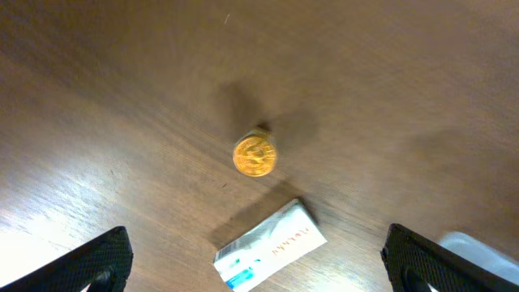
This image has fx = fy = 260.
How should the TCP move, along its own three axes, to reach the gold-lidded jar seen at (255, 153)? 5 millimetres to the left, then 42 millimetres down, then 147 millimetres forward.
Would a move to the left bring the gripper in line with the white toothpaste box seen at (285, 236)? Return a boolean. False
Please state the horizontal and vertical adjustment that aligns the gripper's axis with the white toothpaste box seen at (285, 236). 28 millimetres to the right, then 139 millimetres down.
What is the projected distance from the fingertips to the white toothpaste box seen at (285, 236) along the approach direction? 141 millimetres.
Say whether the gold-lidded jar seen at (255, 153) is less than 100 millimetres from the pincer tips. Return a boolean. False
